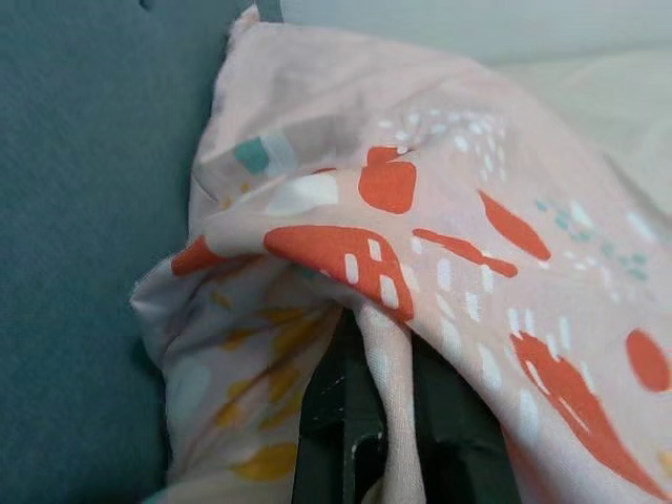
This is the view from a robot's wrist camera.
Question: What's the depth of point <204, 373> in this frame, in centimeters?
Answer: approximately 13.8 centimeters

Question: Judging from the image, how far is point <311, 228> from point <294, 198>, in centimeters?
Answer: approximately 3.2 centimeters

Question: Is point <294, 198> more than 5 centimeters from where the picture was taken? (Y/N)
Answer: Y

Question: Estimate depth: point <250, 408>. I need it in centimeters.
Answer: approximately 12.4 centimeters

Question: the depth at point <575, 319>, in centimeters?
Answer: approximately 14.8 centimeters

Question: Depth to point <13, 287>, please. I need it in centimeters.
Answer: approximately 15.5 centimeters

